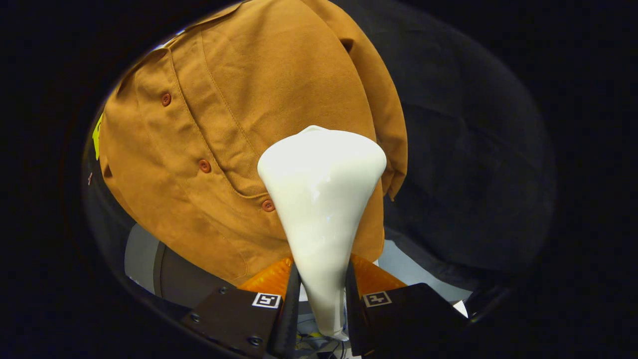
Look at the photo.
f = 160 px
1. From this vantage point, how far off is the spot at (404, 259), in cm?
72.4 cm
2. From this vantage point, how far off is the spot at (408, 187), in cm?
62.5 cm
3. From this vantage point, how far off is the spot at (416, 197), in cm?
60.4 cm
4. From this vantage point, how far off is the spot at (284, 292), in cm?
7.8 cm
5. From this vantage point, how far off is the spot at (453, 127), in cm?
34.1 cm
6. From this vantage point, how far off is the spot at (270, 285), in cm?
8.5 cm
